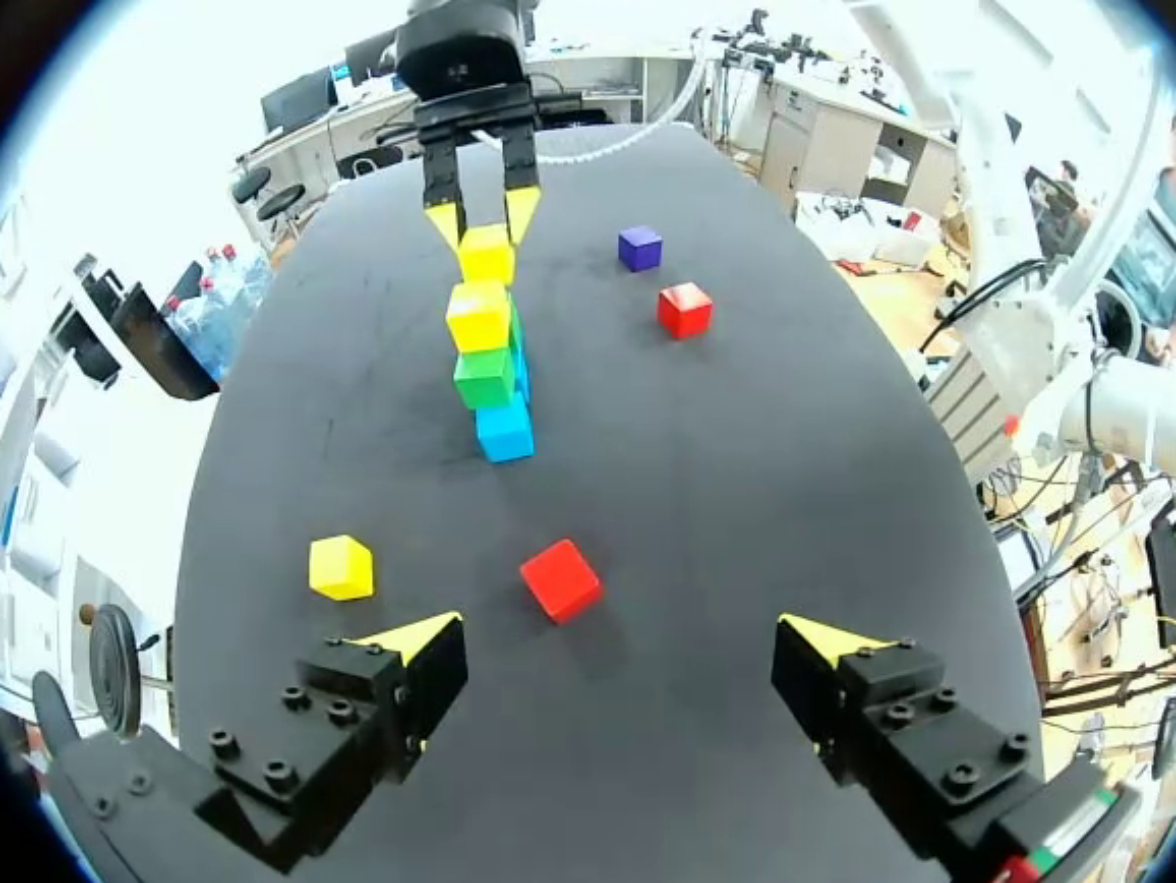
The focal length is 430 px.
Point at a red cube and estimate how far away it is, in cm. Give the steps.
Location: (560, 576)
Opposite edges: (542, 551), (580, 609)
Apparent size = sqrt((580 - 542)^2 + (609 - 551)^2) = 69 px
Real size ≈ 3.5 cm
Depth = focal length * real size / apparent size = 430 * 3.5 / 69 = 21.8 cm
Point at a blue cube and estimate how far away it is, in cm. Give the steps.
Location: (505, 434)
Opposite edges: (498, 407), (512, 458)
Apparent size = sqrt((512 - 498)^2 + (458 - 407)^2) = 53 px
Real size ≈ 3.3 cm
Depth = focal length * real size / apparent size = 430 * 3.3 / 53 = 26.8 cm
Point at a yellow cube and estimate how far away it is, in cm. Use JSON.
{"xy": [338, 558], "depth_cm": 20.5}
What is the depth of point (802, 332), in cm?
33.4
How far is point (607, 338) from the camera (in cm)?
32.4
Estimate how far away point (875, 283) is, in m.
1.604
